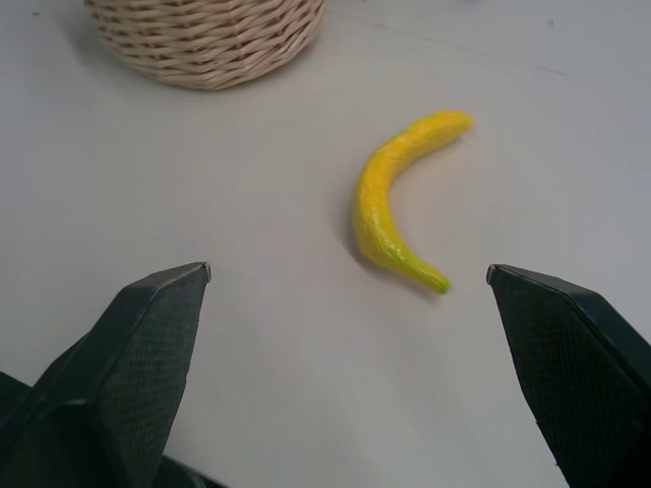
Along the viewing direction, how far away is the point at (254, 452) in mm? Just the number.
177
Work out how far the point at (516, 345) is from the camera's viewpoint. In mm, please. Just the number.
88
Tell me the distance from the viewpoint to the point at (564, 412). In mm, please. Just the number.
70
